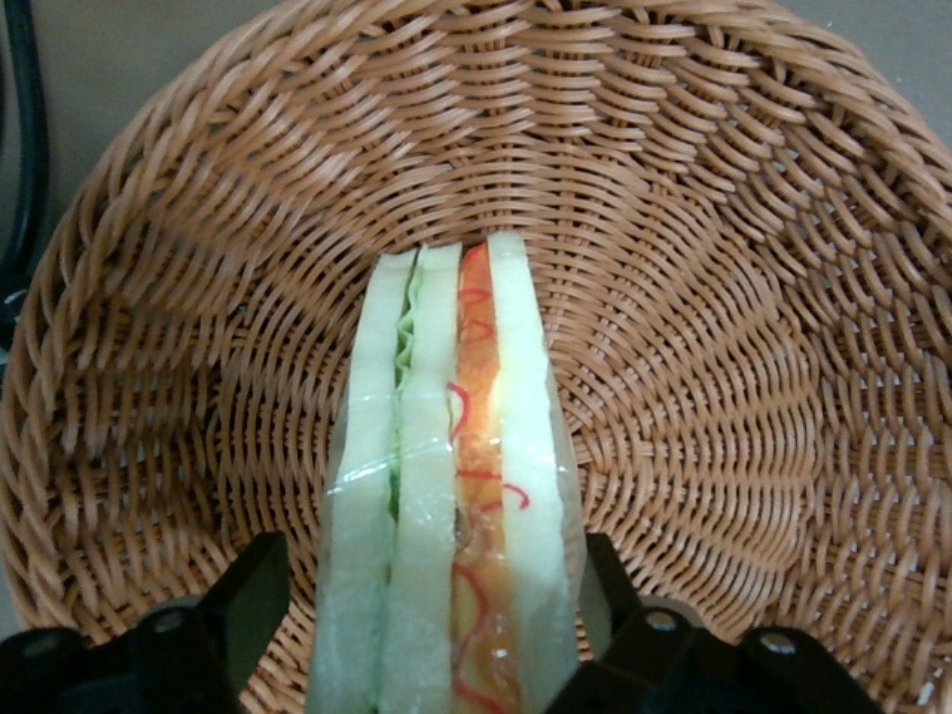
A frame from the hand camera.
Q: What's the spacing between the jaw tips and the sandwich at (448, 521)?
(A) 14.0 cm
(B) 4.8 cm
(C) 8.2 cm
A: B
